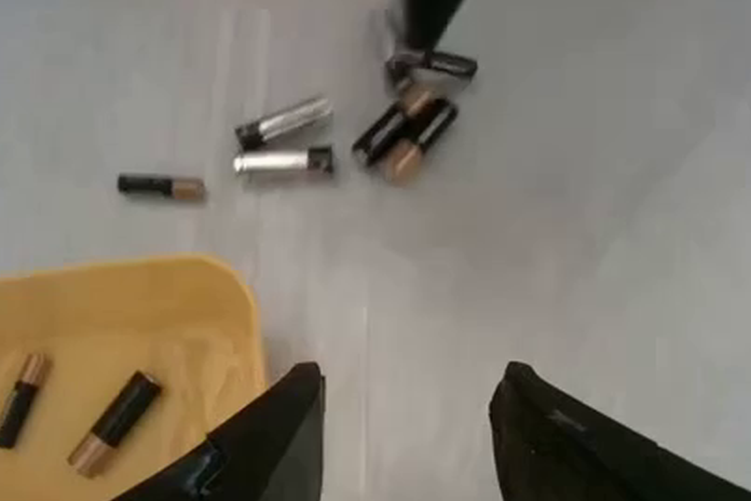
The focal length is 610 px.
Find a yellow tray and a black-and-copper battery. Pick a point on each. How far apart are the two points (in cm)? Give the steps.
Yellow tray: pixel (155, 315), depth ≈ 27.7 cm
Black-and-copper battery: pixel (138, 393), depth ≈ 26.2 cm
Difference across the image ≈ 3.4 cm
Depth difference = 27.7 − 26.2 = 1.5 cm
Straight-line distance = √(difference across the image² + depth difference²) = √(3.4² + 1.5²) = 3.7 cm
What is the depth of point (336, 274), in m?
0.284
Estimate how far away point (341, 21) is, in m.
0.333
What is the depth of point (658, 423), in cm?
24.9
